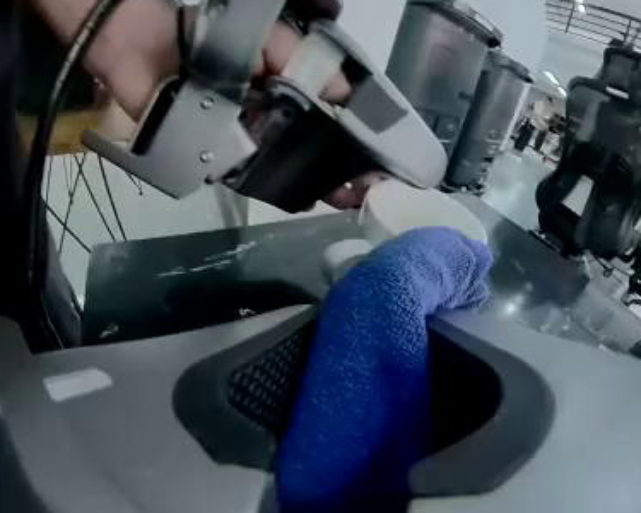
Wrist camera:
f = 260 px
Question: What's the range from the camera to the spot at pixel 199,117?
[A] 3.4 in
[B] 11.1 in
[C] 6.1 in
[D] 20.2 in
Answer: [A] 3.4 in

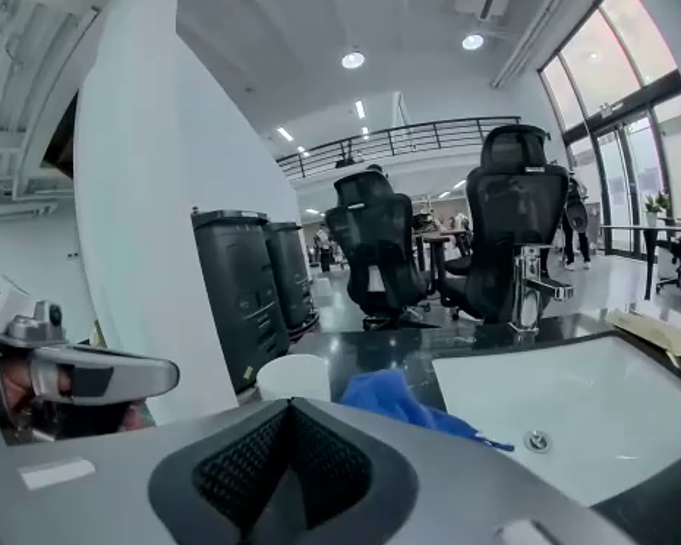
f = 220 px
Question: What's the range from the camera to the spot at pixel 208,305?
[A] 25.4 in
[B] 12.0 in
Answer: [A] 25.4 in

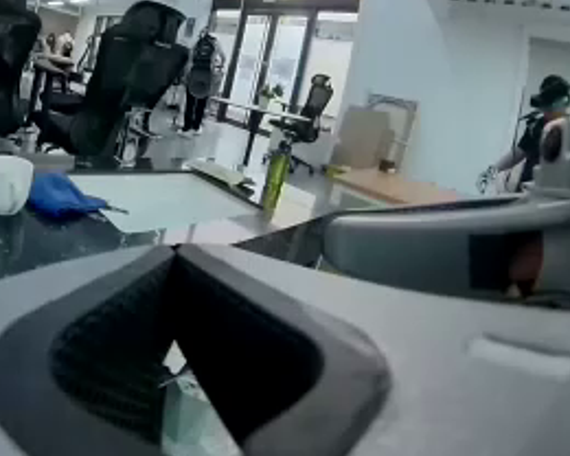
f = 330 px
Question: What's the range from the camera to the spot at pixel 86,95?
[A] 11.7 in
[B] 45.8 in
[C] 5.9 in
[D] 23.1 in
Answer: [B] 45.8 in

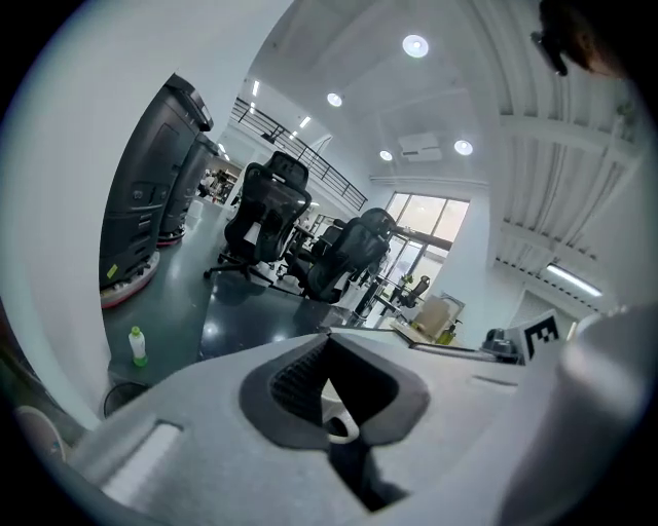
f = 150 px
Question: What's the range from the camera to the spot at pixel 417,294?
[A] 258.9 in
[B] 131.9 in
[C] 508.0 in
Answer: [B] 131.9 in

